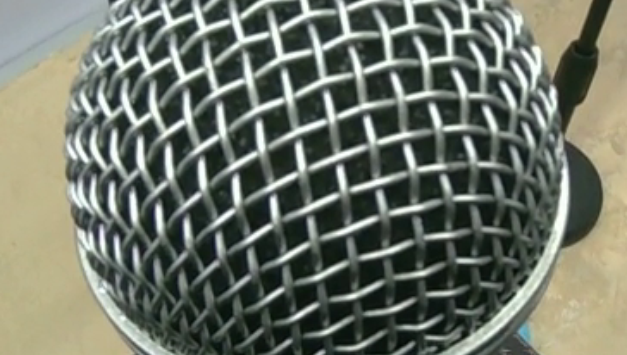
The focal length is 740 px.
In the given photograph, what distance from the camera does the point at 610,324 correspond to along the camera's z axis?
50.1cm

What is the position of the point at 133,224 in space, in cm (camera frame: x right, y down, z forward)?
(-1.7, 0.5, 7.3)

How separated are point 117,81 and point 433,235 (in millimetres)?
34

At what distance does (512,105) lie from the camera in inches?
2.87

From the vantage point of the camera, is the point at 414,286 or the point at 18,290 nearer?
the point at 414,286

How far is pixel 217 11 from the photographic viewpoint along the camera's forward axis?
7.3 centimetres

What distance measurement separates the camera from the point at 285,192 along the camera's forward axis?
0.224 feet

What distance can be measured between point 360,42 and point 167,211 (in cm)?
2.4

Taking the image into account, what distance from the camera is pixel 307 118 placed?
0.224 feet

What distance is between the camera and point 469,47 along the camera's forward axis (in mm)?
72

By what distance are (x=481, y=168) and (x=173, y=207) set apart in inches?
1.16

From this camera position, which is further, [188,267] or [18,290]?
[18,290]

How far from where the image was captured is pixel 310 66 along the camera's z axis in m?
0.069

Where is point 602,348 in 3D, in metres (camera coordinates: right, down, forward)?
(0.199, 0.118, 0.489)

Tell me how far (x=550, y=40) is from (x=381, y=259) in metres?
0.666

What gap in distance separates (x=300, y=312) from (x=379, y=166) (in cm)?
1.6

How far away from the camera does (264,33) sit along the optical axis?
71mm

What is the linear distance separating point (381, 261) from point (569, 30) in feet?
2.246

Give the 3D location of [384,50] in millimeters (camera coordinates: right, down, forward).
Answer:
(7, -12, 70)

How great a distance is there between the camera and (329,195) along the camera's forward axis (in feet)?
0.223
